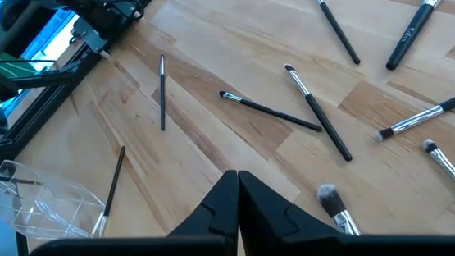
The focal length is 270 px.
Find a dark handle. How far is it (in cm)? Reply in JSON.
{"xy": [425, 11], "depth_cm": 25.4}
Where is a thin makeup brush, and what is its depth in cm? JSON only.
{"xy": [432, 149], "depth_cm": 21.2}
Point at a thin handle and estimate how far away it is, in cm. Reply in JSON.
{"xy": [328, 14], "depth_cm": 31.6}
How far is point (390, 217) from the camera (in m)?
0.21
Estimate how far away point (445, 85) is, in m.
0.23
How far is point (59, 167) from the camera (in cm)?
47.4
